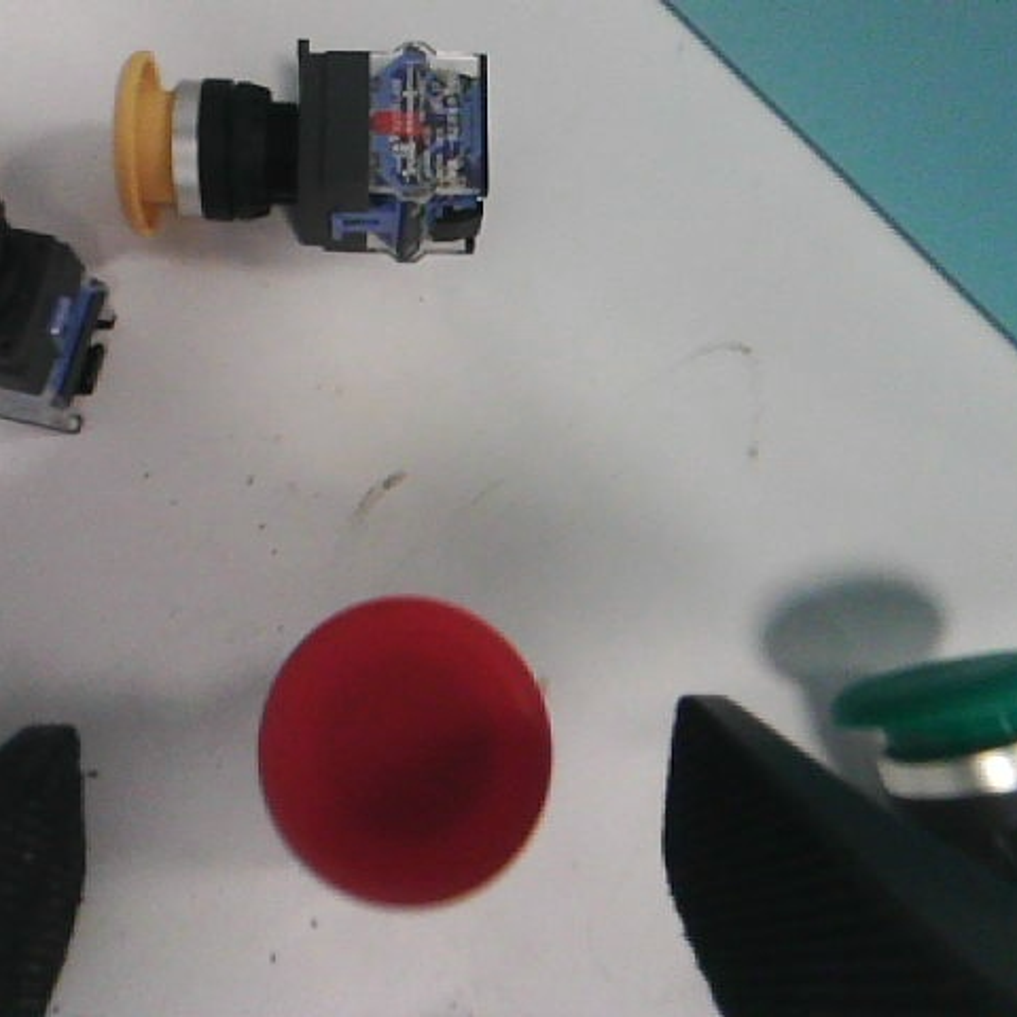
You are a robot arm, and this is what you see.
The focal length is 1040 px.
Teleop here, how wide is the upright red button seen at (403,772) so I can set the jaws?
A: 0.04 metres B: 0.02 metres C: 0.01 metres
A
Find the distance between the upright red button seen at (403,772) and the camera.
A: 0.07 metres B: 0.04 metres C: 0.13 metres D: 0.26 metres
C
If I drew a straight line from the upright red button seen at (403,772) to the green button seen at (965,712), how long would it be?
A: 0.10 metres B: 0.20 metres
A
